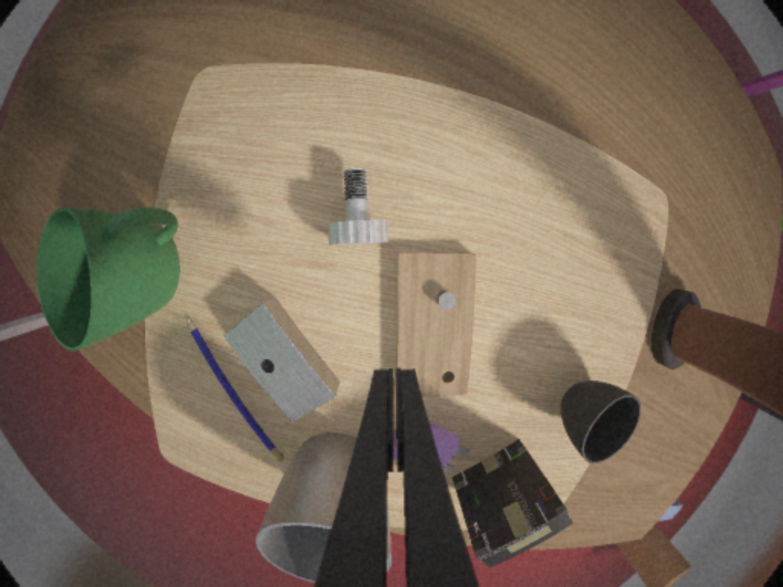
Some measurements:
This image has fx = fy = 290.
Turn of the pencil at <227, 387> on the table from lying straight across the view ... 62 degrees
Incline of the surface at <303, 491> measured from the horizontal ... 89 degrees
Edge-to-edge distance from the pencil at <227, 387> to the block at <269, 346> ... 4 cm
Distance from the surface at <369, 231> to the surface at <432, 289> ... 6 cm
